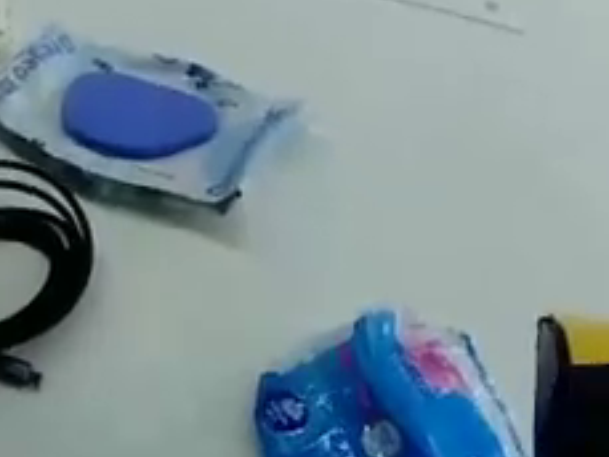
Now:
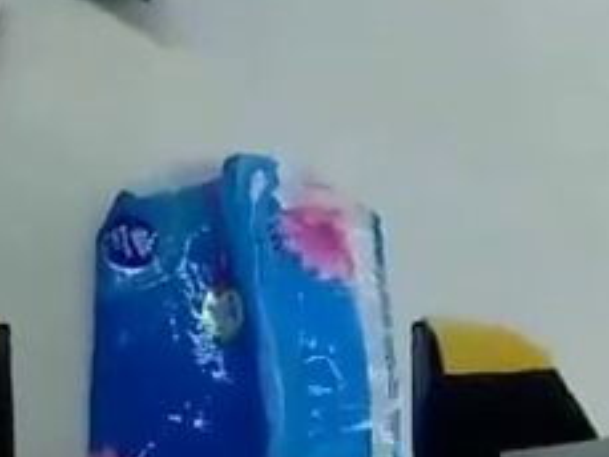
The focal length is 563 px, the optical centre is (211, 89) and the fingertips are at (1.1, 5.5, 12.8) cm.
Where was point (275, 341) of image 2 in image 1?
[436, 445]
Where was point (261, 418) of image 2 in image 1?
out of view
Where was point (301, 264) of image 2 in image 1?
[427, 386]
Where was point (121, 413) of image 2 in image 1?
out of view
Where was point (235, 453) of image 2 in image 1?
out of view
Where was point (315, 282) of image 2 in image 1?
[440, 397]
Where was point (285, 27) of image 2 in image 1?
[343, 210]
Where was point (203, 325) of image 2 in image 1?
out of view
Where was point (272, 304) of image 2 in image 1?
[425, 417]
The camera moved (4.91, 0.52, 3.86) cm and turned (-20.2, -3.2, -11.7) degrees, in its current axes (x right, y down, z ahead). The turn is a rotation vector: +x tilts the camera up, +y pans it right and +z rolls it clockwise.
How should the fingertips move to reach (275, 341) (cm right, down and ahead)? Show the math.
Match in image 1: (436, 445)
Lens distortion: too large to triangulate
Estimated depth ~ 15.2 cm
Right of the camera ~ 1.9 cm
Down from the camera ~ 7.4 cm
Offset = (right, down, depth) - fingertips = (1.9, 7.4, 15.2) - (1.1, 5.5, 12.8) = (0.8, 1.9, 2.4) cm
Is that point where the fingertips would close? no
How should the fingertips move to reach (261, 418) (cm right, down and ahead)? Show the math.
Match in image 1: out of view, so can't triangulate
Estimated depth ~ 14.0 cm
Right of the camera ~ 1.4 cm
Down from the camera ~ 9.4 cm
Offset = (right, down, depth) - fingertips = (1.4, 9.4, 14.0) - (1.1, 5.5, 12.8) = (0.3, 3.9, 1.2) cm
Is that point where the fingertips would close? no
